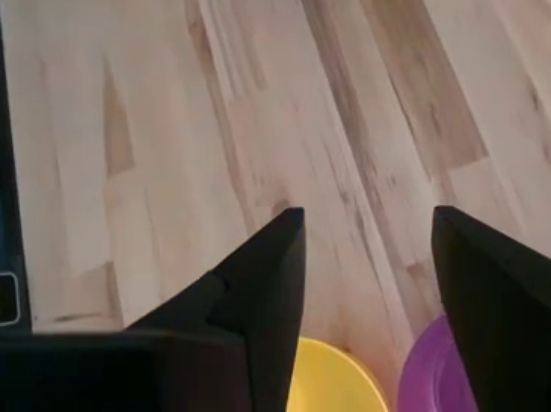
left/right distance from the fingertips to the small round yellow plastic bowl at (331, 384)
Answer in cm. Left by 1.1 cm.
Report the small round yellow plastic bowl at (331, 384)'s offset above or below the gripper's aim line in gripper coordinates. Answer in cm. Down by 20.7 cm.
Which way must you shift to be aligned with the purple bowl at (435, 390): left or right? Right.
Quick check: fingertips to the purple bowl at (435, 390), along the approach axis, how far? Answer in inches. 5.4 in.
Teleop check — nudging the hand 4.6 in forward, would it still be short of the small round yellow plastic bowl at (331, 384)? Yes.
